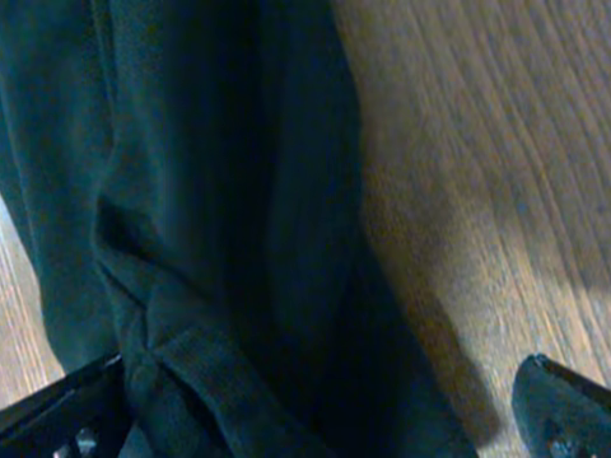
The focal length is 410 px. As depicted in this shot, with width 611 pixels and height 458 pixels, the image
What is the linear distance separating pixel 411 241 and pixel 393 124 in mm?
38

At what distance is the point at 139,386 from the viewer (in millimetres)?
89

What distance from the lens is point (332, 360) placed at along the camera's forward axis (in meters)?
0.131

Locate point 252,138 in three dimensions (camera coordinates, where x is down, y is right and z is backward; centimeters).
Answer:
(-2.8, -1.6, -12.8)

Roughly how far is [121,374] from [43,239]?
0.273 feet

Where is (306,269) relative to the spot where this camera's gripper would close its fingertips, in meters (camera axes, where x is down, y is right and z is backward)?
(-0.022, -0.003, -0.032)

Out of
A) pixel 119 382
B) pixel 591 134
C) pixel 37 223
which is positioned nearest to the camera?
pixel 119 382

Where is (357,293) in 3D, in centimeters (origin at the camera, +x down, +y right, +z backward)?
(2.1, 1.7, -13.3)

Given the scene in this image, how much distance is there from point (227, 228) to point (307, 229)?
2.4 centimetres

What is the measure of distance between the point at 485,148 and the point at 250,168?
7.3 centimetres

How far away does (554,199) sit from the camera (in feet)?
0.396

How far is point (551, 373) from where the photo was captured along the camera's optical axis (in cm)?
8.0

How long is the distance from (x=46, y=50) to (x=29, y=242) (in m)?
0.071

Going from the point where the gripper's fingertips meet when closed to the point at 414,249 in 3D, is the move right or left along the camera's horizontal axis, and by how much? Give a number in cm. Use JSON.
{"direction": "right", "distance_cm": 3.1}

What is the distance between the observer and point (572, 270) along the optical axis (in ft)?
0.393

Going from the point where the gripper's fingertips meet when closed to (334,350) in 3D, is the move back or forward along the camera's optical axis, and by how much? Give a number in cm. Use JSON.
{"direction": "forward", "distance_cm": 3.6}

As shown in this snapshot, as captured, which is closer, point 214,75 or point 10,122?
point 214,75

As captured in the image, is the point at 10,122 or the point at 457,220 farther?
the point at 10,122

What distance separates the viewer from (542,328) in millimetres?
122

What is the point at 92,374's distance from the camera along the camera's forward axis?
0.084 m

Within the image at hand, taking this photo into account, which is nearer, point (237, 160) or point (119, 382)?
point (119, 382)

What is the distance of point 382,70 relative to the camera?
0.133 m

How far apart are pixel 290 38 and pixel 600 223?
0.110 meters

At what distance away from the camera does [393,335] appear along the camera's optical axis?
0.431 ft

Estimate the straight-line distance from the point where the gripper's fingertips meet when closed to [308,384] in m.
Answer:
0.033

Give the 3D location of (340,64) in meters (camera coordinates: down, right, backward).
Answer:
(-0.054, 0.012, -0.135)

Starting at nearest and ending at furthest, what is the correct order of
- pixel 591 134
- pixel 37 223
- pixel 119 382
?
pixel 119 382
pixel 591 134
pixel 37 223
